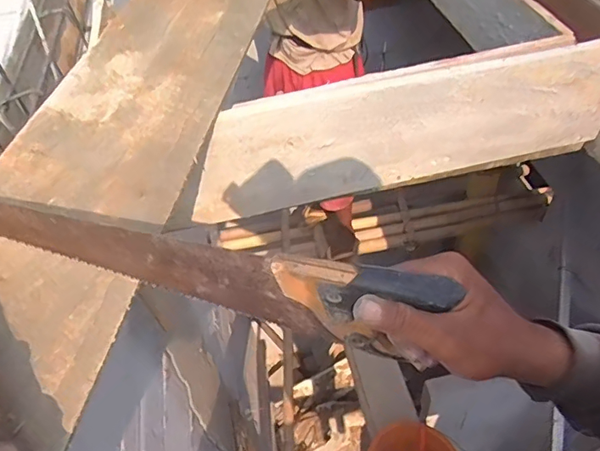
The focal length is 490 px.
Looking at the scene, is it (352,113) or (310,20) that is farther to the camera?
(310,20)

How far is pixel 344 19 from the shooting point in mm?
1507

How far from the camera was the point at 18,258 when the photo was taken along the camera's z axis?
1.448 ft

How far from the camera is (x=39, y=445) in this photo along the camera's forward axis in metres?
0.360

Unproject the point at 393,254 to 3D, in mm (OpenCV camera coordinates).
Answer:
(437, 135, 2289)

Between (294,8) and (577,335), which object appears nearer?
(577,335)

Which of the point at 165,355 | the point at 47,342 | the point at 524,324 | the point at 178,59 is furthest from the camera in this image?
the point at 165,355

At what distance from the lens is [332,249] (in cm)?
228.4

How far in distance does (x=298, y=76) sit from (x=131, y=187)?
1.234m

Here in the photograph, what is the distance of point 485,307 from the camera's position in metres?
0.350

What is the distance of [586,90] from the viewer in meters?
0.757

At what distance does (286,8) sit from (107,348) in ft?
4.263

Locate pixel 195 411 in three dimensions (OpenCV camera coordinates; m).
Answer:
(-0.258, 0.460, 1.220)

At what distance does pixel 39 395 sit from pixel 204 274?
0.153 m

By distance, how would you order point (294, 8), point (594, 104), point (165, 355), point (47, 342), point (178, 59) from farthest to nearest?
point (294, 8)
point (165, 355)
point (594, 104)
point (178, 59)
point (47, 342)

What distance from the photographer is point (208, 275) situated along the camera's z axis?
41.0cm

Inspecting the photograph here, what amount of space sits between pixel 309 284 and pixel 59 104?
0.381 metres

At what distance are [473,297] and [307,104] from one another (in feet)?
1.294

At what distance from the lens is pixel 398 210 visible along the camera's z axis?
8.047ft

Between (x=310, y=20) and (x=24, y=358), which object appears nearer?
(x=24, y=358)

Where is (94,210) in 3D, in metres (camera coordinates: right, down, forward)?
(-0.203, -0.015, 0.494)

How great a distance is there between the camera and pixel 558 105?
0.762m

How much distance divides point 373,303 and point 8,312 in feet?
0.990
